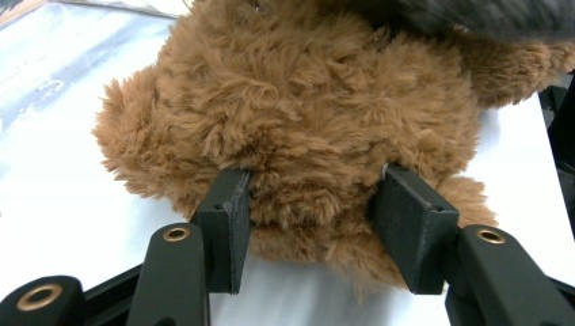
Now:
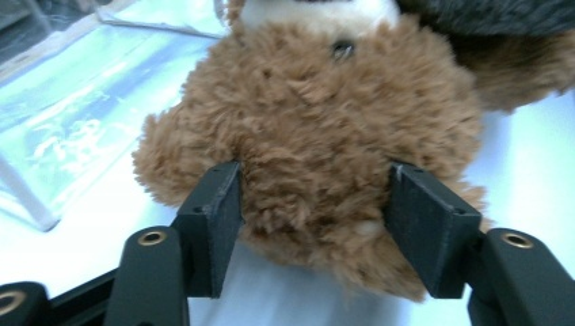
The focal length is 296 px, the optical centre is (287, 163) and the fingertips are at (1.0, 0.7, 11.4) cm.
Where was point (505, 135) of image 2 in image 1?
[496, 127]
